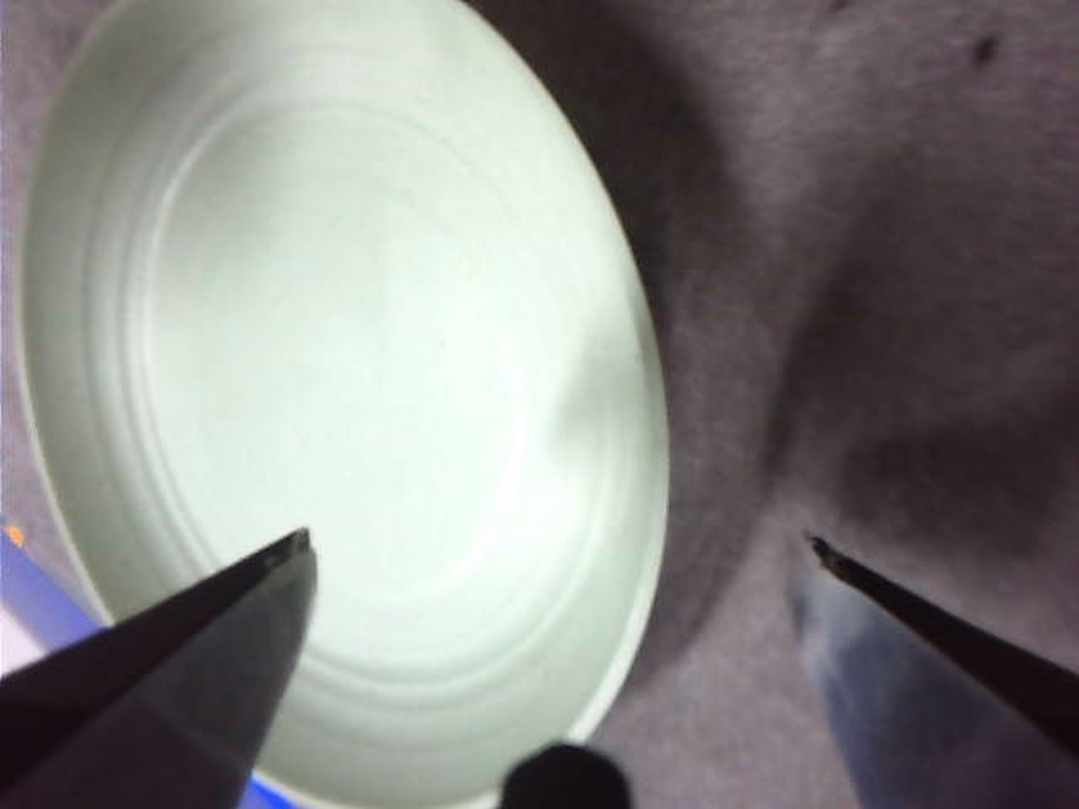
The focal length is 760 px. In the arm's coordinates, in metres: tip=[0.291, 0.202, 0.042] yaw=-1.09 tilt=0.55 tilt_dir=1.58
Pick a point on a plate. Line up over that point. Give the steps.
Plate: pixel (331, 299)
Where the gripper would land: (603, 519)
Error right in the picture: about -0.077 m
Error up in the picture: about 0.042 m
Picture right, in the arm's axes = (cos(yaw), sin(yaw)) = (cos(-1.09), sin(-1.09)) = (0.462, -0.887)
Picture up, in the arm's axes = (-sin(yaw), cos(yaw)) = (0.887, 0.462)
Move = error right * picture right + error up * picture up = -0.077 * (0.462, -0.887) + 0.042 * (0.887, 0.462) = (0.002, 0.088) m
New position = tip + move = (0.291, 0.202) + (0.002, 0.088) = (0.293, 0.290) m
Length of the move = sqrt(0.002^2 + 0.088^2) = 0.088 m
Lined up already (within 0.02 m)? 0.088 >= 0.02, so no
